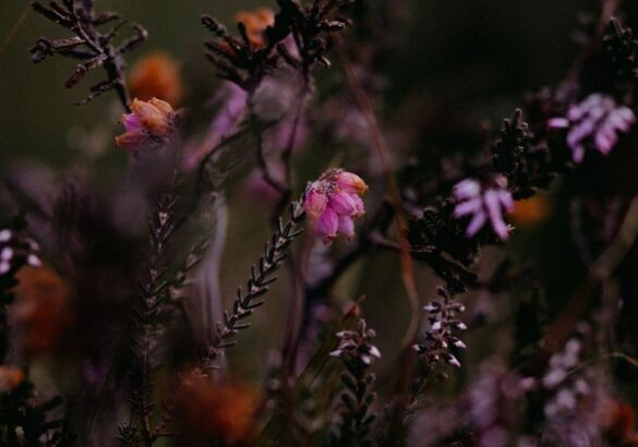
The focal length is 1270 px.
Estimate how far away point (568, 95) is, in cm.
33.8
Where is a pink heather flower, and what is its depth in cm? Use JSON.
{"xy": [594, 124], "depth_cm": 31.6}
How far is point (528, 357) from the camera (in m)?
0.330
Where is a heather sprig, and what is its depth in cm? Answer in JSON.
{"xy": [254, 289], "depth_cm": 28.4}
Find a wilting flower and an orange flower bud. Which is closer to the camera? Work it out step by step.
Wilting flower: at (40, 310), depth ≈ 33.4 cm
Orange flower bud: at (156, 79), depth ≈ 38.9 cm
Comparison: 33.4 < 38.9
Closer: wilting flower
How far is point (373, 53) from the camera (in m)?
0.411
